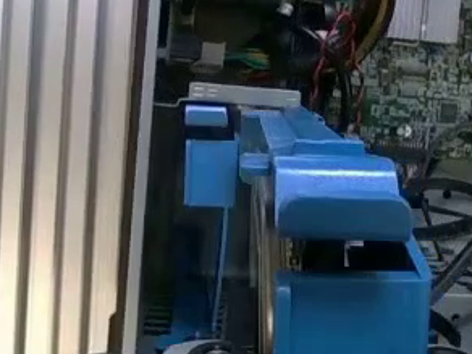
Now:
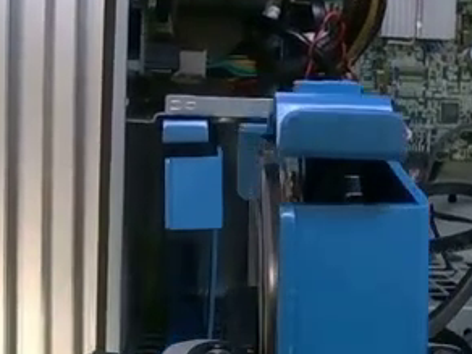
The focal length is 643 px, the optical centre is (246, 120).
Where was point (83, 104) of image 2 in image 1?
[101, 88]
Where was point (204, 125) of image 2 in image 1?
[223, 111]
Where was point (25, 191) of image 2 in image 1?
[42, 168]
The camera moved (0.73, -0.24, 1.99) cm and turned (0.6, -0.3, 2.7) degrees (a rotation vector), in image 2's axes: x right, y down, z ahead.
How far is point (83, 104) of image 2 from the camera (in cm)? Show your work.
Same point in image 1: (101, 88)
Lens distortion: small
Corrected for the turn = (101, 88) rotated by (-0.6, 0.3, -2.7) degrees = (103, 102)
Disparity in x = 103 − 83 = 20 px
Pixels from centre = 103 − 246 = -143 px
Depth = (focal length × move right − pixels from centre × move ahead) / disparity = (643 × 0.73 − (-143) × 1.99) / 20 = (469.39 − (-284.57)) / 20 = 753.96 / 20 = 37.7 cm
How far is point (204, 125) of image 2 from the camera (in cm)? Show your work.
Same point in image 1: (223, 111)
Lens distortion: small
Corrected for the turn = (223, 111) rotated by (-0.6, 0.3, -2.7) degrees = (226, 119)
Disparity in x = 226 − 204 = 22 px
Pixels from centre = 226 − 246 = -20 px
Depth = (focal length × move right − pixels from centre × move ahead) / disparity = (643 × 0.73 − (-20) × 1.99) / 22 = (469.39 − (-39.8)) / 22 = 509.19 / 22 = 23.1 cm
